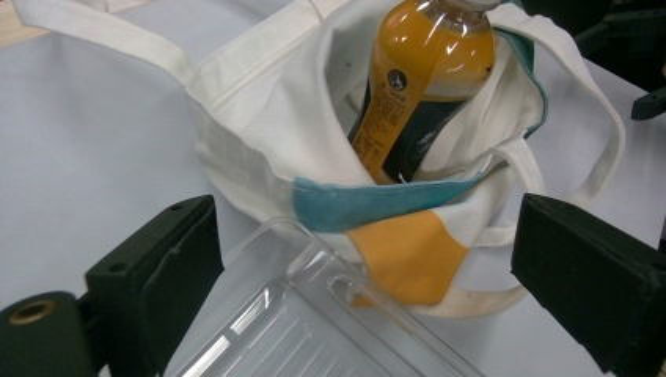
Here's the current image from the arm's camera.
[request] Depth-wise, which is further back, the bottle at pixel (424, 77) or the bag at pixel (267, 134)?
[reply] the bag
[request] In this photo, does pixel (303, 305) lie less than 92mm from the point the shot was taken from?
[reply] no
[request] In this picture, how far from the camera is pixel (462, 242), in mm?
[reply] 164mm
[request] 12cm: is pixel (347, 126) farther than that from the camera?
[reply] yes
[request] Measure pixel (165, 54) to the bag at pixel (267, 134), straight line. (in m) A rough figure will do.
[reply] 0.07m
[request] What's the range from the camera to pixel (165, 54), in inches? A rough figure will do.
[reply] 8in
